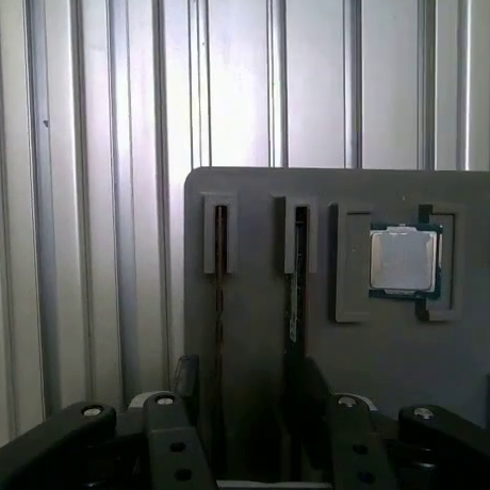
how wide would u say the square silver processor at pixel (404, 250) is About 0.03 meters.
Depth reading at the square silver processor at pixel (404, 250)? Estimated at 0.20 meters.
